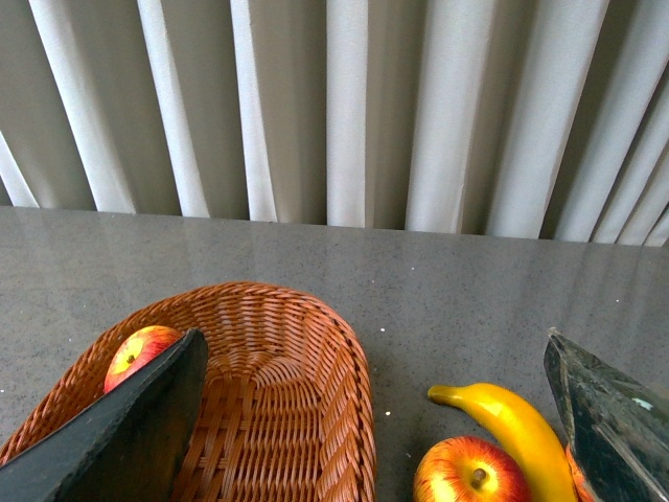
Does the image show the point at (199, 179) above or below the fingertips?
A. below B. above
B.
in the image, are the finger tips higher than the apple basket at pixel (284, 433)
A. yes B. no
A.
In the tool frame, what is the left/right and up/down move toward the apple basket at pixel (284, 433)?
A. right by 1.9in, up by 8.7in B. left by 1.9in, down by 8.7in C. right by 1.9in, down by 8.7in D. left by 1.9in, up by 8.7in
B.
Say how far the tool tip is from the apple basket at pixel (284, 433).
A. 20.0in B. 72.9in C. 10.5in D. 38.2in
C.
